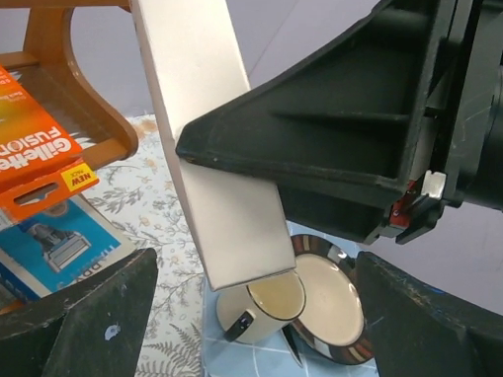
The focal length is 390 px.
side offset the orange pack at x=17, y=164 ... left by 17 cm
the slim white box at x=191, y=53 left or right of hand ... left
